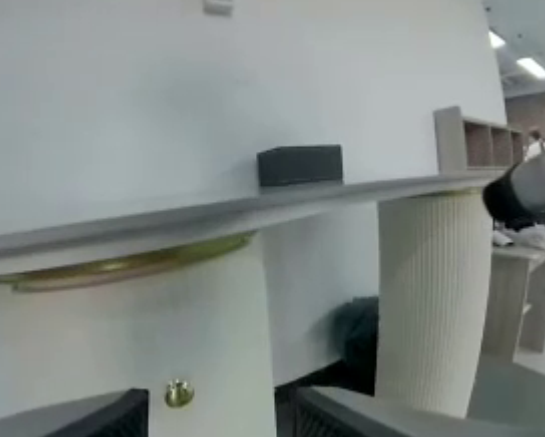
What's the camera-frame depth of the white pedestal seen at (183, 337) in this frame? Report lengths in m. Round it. 0.27
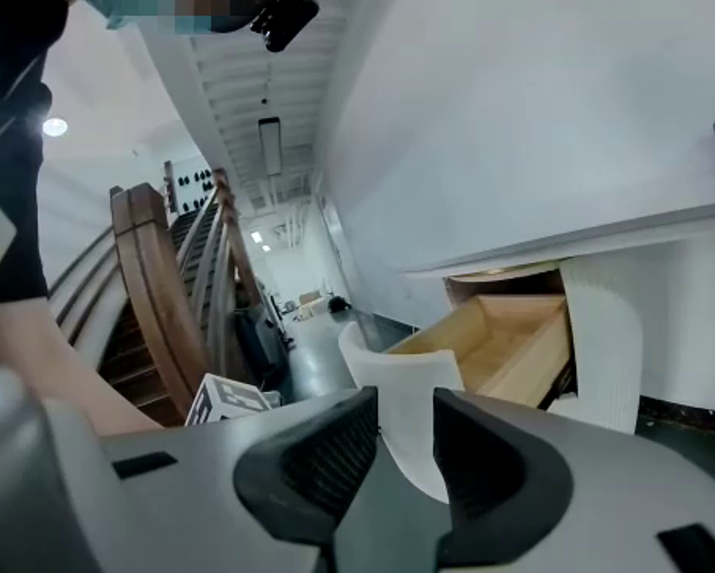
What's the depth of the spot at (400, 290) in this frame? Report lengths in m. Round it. 2.13
